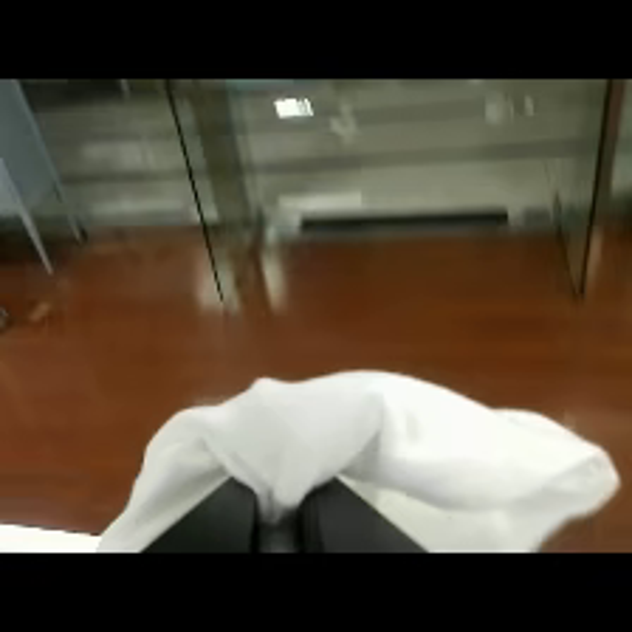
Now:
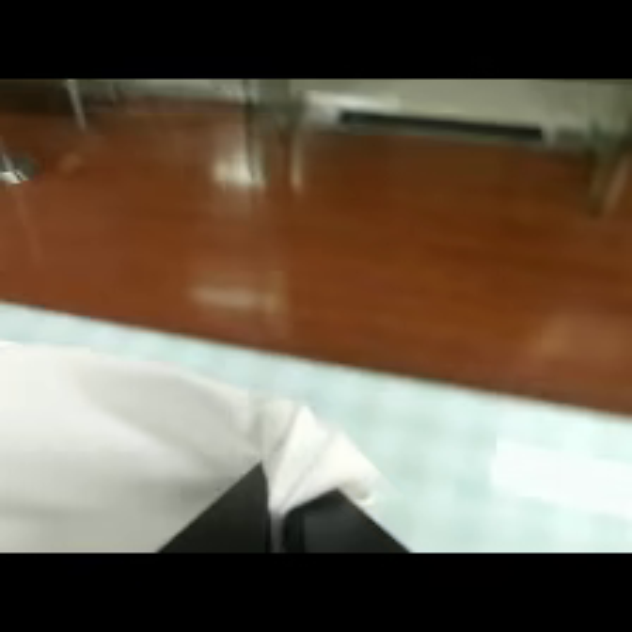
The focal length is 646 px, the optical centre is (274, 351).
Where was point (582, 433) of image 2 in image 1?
out of view
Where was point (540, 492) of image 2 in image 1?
out of view
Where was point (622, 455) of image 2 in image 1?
out of view
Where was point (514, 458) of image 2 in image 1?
out of view
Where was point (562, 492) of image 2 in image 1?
out of view
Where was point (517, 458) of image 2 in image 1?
out of view
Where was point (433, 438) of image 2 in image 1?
out of view
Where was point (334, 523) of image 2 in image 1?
on the gripper
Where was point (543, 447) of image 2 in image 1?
out of view
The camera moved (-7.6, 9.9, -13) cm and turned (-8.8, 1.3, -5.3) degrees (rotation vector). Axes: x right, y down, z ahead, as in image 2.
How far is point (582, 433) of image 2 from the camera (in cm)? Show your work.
Same point in image 1: out of view, so can't triangulate
Depth: about 82.6 cm
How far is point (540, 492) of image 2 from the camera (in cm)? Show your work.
Same point in image 1: out of view, so can't triangulate
Depth: about 76.9 cm
